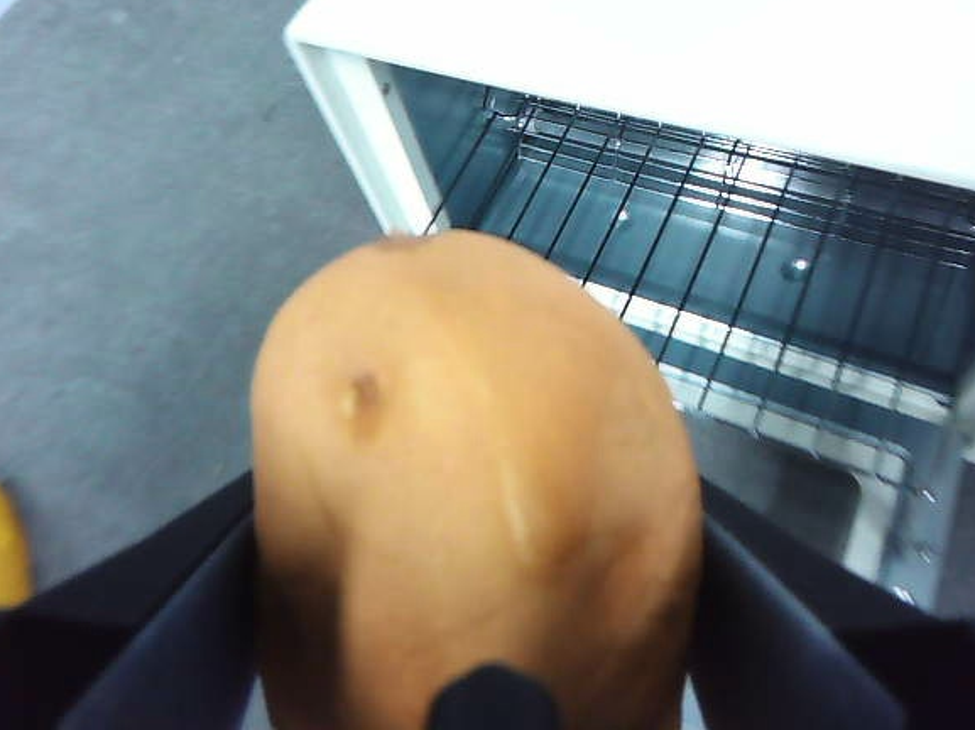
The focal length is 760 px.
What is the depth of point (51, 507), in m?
0.443
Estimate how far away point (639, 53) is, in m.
0.255
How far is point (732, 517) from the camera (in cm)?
10.6
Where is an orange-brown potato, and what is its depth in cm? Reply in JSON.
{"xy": [479, 484], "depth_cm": 7.5}
